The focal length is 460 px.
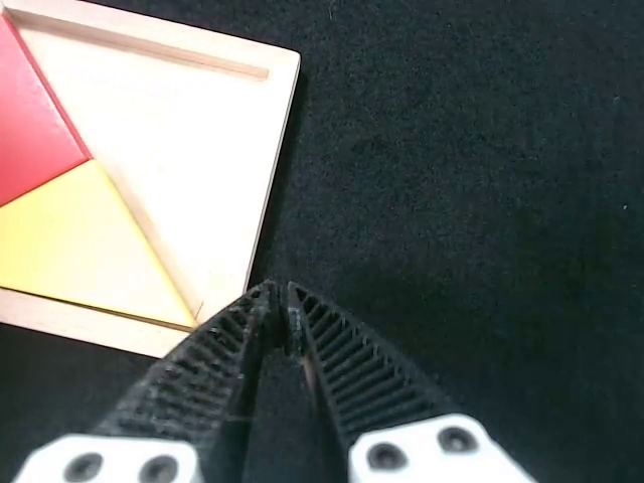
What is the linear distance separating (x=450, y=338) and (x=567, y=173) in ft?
0.269

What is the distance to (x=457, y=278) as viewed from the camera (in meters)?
0.170

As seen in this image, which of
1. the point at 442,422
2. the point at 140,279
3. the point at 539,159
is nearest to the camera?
the point at 442,422

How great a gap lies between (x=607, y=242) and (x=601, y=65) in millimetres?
77

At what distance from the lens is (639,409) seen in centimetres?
16.4

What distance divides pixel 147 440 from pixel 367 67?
15.7cm

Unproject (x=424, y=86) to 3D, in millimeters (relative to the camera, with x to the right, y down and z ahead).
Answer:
(44, -60, 186)

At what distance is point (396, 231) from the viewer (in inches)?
6.79

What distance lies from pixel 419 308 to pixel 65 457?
0.122m

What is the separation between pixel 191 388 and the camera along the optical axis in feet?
0.304

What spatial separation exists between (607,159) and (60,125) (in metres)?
0.210

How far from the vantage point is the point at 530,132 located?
0.607ft

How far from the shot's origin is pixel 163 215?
0.166 metres

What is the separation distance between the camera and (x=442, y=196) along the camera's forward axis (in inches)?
6.95

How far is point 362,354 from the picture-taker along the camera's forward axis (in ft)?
0.335

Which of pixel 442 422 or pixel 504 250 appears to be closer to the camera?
pixel 442 422

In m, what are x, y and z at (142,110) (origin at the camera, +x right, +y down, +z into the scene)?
(-0.066, -0.047, 0.175)

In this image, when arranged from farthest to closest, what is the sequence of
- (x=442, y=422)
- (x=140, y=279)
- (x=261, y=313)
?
1. (x=140, y=279)
2. (x=261, y=313)
3. (x=442, y=422)

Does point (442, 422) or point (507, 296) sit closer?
point (442, 422)

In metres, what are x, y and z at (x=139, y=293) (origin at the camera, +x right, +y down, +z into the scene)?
(-0.061, 0.020, 0.159)

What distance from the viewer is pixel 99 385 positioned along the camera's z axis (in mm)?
154

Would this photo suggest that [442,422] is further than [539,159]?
No

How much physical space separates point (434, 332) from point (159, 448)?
4.46 inches
